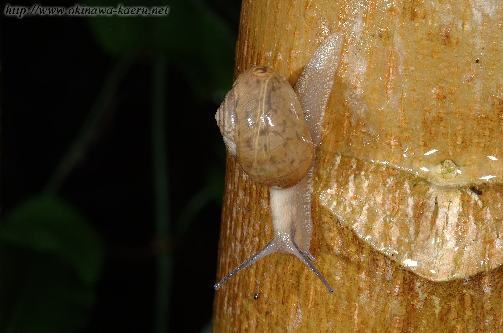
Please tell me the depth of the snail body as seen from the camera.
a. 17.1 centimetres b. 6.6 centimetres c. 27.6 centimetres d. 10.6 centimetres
d

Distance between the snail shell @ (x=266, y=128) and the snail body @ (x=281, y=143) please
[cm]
0.4 centimetres

